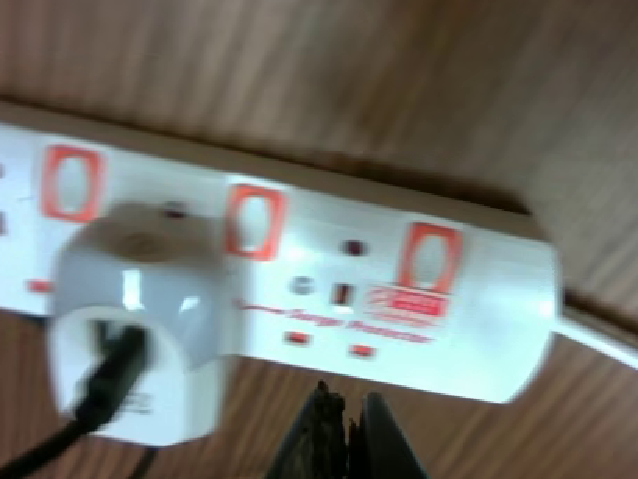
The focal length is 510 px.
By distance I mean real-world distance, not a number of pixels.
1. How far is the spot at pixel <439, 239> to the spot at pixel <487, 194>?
Best guess: 0.029 meters.
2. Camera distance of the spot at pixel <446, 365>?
It's roughly 0.170 meters from the lens.
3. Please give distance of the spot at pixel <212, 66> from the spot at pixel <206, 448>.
roughly 0.176 meters
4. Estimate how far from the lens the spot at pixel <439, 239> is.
0.151 meters.
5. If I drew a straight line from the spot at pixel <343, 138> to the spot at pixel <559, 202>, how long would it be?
It comes to 0.075 meters.
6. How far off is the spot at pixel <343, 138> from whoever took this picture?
About 0.160 meters from the camera.
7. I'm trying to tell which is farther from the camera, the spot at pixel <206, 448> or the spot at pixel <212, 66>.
It's the spot at pixel <206, 448>.
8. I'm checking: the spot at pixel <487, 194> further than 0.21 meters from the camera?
no
